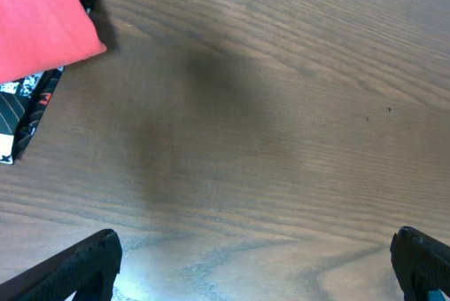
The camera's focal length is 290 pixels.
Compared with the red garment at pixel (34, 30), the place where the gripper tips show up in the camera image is lower.
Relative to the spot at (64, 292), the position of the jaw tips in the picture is higher.
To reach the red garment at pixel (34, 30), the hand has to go left.
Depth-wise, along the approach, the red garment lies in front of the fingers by 5.5 inches.
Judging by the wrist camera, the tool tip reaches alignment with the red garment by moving up.
